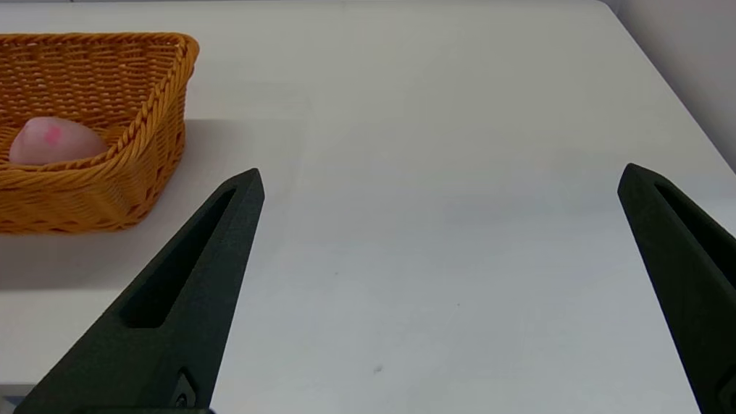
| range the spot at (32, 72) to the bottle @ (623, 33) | Can't see any bottle. |
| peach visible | Y. |
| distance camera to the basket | 12.9 inches. |
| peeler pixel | Peeler not found. |
